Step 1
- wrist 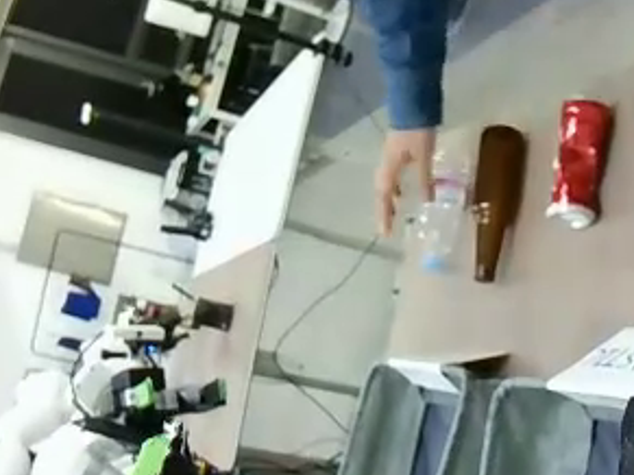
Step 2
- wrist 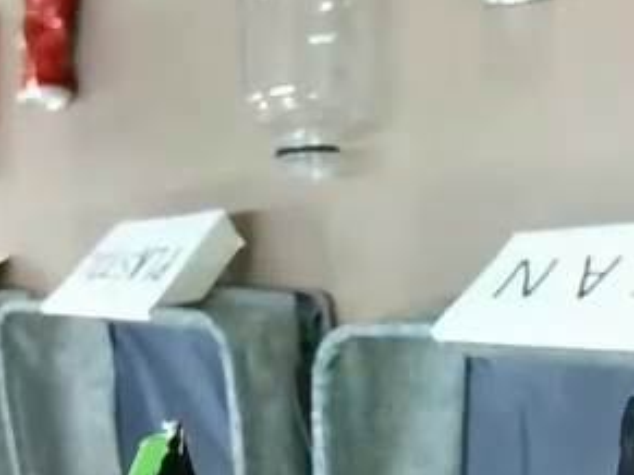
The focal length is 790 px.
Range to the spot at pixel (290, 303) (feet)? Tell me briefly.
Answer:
1.7 feet.
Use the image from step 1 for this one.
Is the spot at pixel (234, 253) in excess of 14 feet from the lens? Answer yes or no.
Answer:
No.
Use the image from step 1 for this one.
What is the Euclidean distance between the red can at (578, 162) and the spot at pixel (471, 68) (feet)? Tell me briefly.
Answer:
approx 7.7 feet
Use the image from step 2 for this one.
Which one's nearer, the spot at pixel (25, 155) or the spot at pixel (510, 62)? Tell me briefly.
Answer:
It's the spot at pixel (510, 62).
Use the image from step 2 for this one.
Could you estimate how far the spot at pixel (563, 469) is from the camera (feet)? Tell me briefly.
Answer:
Maybe 1.4 feet.
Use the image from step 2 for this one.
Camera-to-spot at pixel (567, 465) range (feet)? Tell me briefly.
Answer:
It's roughly 1.4 feet from the lens.
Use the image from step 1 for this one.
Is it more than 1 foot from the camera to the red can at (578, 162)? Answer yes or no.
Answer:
Yes.
